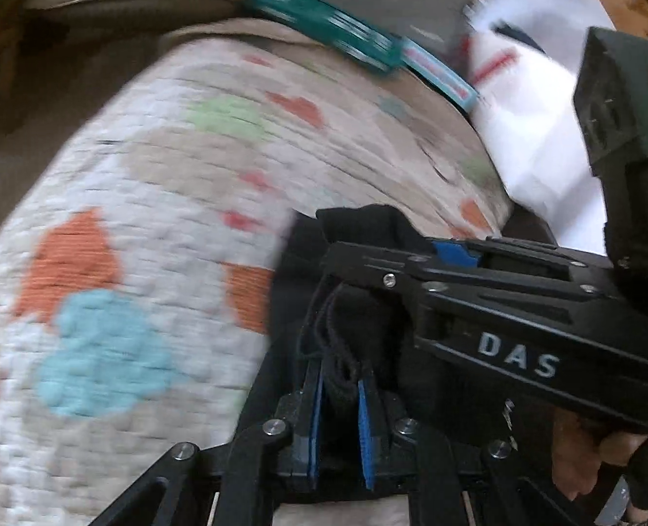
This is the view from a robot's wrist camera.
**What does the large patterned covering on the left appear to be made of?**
Quilted fabric

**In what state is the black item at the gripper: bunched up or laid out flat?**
Bunched up

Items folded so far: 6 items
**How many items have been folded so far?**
6 items

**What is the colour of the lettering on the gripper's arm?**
White

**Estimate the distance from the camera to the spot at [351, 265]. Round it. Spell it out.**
Ten centimetres.

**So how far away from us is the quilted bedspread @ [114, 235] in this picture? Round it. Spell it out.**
Seventeen centimetres.

